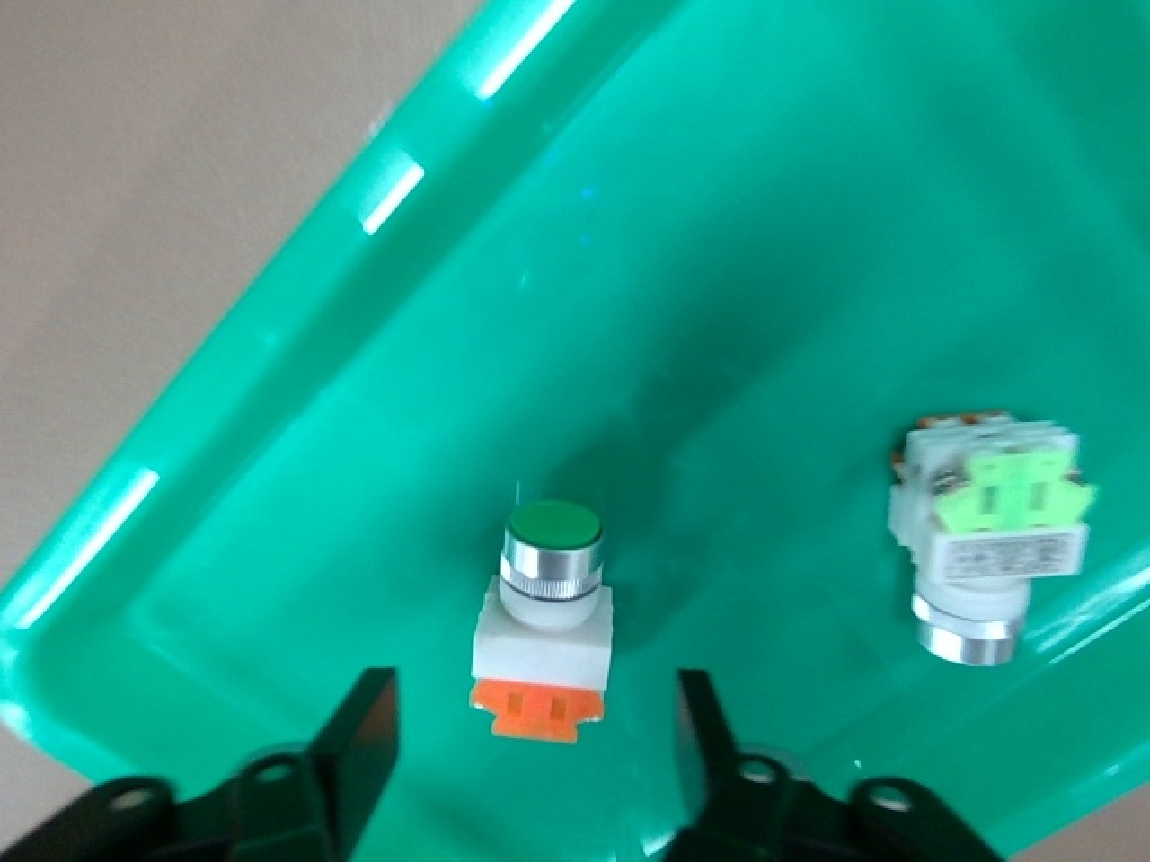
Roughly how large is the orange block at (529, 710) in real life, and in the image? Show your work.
Physical size: about 3.5 cm
Opposite edges: (473, 704), (600, 719)
Size in the image = sqrt((600 - 473)^2 + (719 - 704)^2) = 128 px
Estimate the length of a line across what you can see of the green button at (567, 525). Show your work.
Physical size: about 2.5 cm
Opposite edges: (509, 525), (601, 525)
Size in the image = 601 - 509 = 92 px
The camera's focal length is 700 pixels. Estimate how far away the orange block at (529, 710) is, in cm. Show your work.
Distance = focal length * physical size / size in the image = 700 * 3.5 / 128 = 19.1 cm
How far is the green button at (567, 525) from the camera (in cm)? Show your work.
Distance = focal length * physical size / size in the image = 700 * 2.5 / 92 = 19.0 cm
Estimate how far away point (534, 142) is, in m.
0.160
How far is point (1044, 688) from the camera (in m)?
0.218
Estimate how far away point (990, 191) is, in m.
0.169
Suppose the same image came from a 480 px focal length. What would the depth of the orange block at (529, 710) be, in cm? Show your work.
Distance = focal length * physical size / size in the image = 480 * 3.5 / 128 = 13.1 cm
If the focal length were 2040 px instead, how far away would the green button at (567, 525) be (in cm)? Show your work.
Distance = focal length * physical size / size in the image = 2040 * 2.5 / 92 = 55.4 cm
